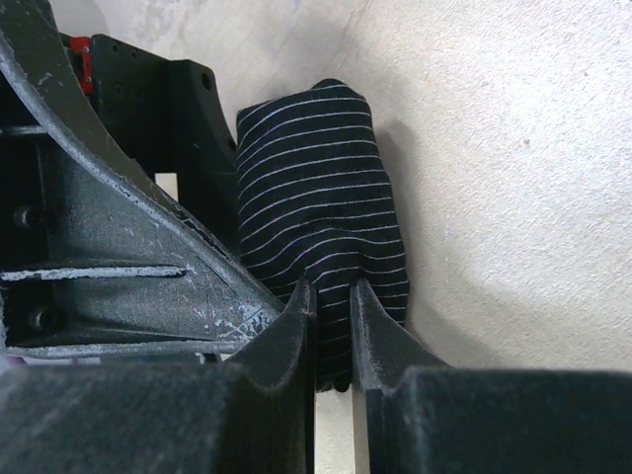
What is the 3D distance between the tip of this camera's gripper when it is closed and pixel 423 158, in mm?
57

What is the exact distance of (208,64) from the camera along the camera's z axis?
278mm

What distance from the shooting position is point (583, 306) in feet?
0.38

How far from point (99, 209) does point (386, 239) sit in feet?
0.29

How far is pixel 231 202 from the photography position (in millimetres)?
187

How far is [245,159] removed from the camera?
15.1cm

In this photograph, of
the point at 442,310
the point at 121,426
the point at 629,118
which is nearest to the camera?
the point at 121,426

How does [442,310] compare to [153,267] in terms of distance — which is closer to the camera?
[153,267]

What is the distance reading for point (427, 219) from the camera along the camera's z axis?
153 mm

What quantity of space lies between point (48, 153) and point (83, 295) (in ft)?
0.14

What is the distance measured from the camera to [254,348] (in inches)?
3.42

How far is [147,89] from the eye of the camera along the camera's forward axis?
7.08 inches

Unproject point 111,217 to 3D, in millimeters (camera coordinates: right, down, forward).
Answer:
(-58, -5, 125)

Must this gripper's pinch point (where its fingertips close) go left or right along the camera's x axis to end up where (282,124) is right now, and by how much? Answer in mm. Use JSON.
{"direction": "left", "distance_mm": 18}

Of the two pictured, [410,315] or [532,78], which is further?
[410,315]

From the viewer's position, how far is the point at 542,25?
0.13 m

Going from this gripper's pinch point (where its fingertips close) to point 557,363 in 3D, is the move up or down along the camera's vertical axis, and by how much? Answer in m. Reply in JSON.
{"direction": "down", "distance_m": 0.019}

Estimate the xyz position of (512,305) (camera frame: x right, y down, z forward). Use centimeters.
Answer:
(6.1, 2.1, 12.9)

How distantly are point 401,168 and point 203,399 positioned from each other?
0.14 meters

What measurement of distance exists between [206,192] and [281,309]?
8.8cm

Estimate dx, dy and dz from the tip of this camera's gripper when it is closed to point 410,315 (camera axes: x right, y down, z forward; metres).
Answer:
(0.028, 0.011, 0.007)

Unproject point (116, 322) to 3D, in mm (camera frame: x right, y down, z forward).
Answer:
(-59, 25, 130)

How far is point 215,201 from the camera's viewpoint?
189mm

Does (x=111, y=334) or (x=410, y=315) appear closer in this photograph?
(x=111, y=334)

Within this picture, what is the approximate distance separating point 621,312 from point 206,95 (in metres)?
0.18

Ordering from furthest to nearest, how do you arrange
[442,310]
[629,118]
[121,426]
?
[442,310] > [629,118] > [121,426]

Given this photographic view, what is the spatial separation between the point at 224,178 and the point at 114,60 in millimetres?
59
